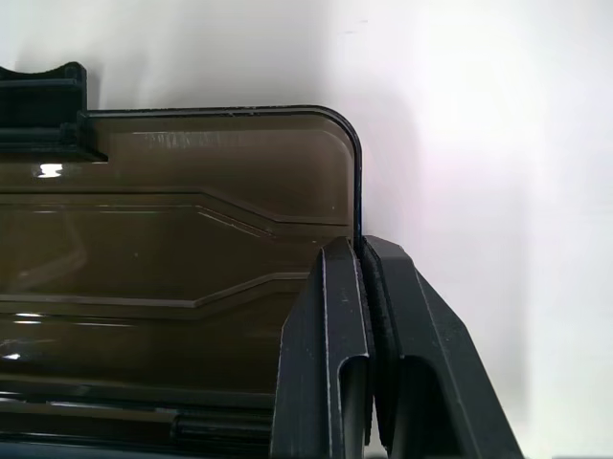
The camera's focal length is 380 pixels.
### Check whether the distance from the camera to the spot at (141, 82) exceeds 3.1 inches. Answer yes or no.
yes

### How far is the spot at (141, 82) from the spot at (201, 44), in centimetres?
About 2.5 centimetres.

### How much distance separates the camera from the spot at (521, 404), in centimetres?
10.5 centimetres.

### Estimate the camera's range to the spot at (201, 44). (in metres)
It's roughly 0.130 metres from the lens.

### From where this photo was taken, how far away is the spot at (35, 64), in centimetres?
It's about 13.2 centimetres away.

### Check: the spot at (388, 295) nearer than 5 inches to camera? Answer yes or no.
yes

